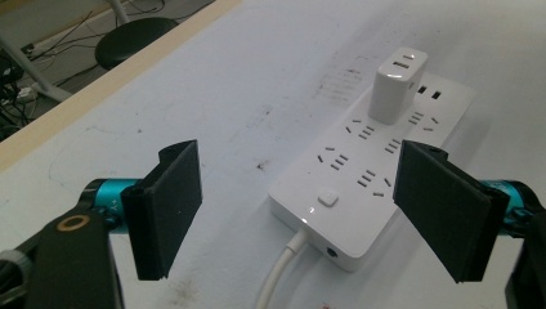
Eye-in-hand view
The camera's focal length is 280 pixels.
Camera distance of the strip located at (374, 187)? A rough figure will do.
Answer: The camera is 21 centimeters from the strip located at (374, 187).
Camera distance of the spot at pixel (65, 23)? A rough figure will do.
Answer: The camera is 204 centimeters from the spot at pixel (65, 23).
Camera distance of the spot at pixel (407, 41)? A rough figure will do.
Answer: The camera is 40 centimeters from the spot at pixel (407, 41).
Camera distance of the spot at pixel (464, 80)? A rough figure will do.
Answer: The camera is 33 centimeters from the spot at pixel (464, 80).
